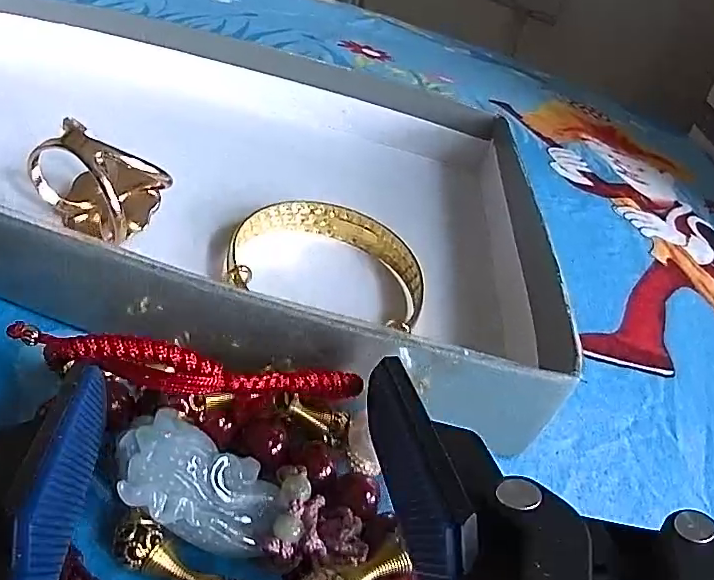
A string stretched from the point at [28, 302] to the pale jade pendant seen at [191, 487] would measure 3.0 in.
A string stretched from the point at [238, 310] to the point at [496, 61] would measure 18.3 in.
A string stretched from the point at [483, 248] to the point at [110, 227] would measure 5.4 in.
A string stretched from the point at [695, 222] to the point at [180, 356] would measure 14.0 in.
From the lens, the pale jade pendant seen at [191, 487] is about 4.2 in away.
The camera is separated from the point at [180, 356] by 4.8 in.
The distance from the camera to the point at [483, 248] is 9.3 in.
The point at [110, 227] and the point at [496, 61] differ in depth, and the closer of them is the point at [110, 227].
